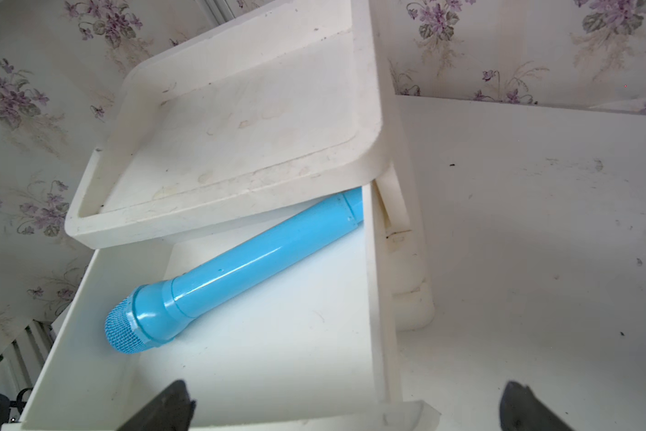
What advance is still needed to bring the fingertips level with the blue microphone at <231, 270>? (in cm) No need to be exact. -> 14 cm
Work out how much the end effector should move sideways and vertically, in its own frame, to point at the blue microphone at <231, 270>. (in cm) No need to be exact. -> 9 cm to the left, then 5 cm down
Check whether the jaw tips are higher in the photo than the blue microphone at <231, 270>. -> no
